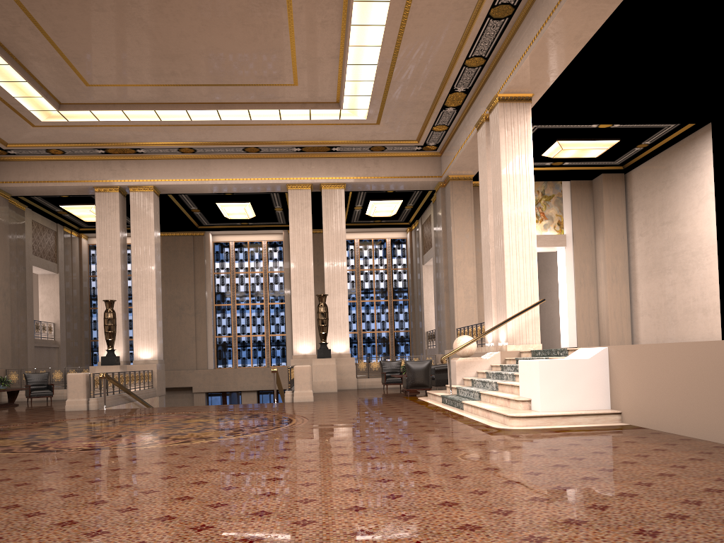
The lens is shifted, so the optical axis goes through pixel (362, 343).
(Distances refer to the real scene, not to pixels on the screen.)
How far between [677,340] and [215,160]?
14196 millimetres

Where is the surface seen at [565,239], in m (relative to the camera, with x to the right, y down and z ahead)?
(6.41, -3.27, 19.65)

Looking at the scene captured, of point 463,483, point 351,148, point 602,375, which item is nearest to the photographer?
point 463,483

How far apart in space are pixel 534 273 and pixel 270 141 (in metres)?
9.19

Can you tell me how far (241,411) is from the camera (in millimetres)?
11752

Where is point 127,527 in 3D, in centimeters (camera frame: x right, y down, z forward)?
(-133, 104, 353)

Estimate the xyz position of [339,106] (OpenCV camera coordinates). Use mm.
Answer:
(-586, -6038, 15898)

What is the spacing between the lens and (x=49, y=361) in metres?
22.4

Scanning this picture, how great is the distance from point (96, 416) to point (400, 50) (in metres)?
9.55

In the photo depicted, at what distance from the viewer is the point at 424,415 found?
31.7 feet

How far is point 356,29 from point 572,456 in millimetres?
9934

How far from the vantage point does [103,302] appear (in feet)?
61.3

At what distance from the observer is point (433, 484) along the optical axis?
174 inches

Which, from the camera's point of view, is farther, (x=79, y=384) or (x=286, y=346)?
(x=286, y=346)

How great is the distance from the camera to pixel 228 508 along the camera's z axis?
12.8 ft

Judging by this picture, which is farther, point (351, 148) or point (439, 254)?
point (439, 254)

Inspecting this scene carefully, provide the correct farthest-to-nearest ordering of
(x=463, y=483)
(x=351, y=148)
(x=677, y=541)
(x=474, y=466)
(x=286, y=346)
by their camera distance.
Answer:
(x=286, y=346)
(x=351, y=148)
(x=474, y=466)
(x=463, y=483)
(x=677, y=541)

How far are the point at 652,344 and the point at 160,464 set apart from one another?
17.7 feet

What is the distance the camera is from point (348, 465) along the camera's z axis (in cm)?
533

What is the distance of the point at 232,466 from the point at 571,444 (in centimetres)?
326

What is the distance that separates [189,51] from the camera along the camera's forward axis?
12985mm

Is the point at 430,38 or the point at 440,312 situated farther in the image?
the point at 440,312

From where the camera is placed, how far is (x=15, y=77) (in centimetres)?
1361
